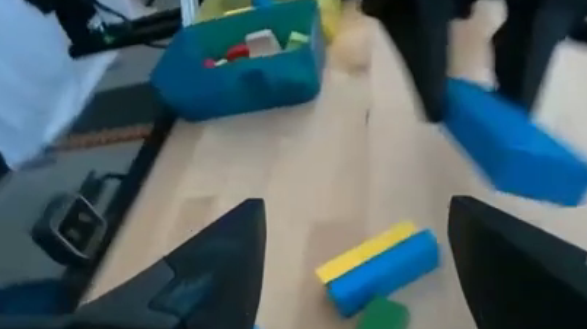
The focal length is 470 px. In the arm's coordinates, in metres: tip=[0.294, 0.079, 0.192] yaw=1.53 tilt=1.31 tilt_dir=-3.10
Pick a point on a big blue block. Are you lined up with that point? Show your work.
Big blue block: at (533, 168)
Going straight down, the gripper lands: below the picture
Offset right in the picture: about 0.051 m
Offset up in the picture: about 0.028 m
Picture right, in the arm's axes = (cos(yaw), sin(yaw)) = (cos(1.53), sin(1.53)) = (0.041, 0.999)
Picture up, in the arm's axes = (-sin(yaw), cos(yaw)) = (-0.999, 0.041)
Move = offset right * picture right + offset up * picture up = 0.051 * (0.041, 0.999) + 0.028 * (-0.999, 0.041) = (-0.026, 0.052) m
New position = tip + move = (0.294, 0.079) + (-0.026, 0.052) = (0.268, 0.131) m
Distance to move = sqrt((-0.026)^2 + 0.052^2) = 0.058 m
Lined up (within 0.02 m)? 0.058 >= 0.02, so no
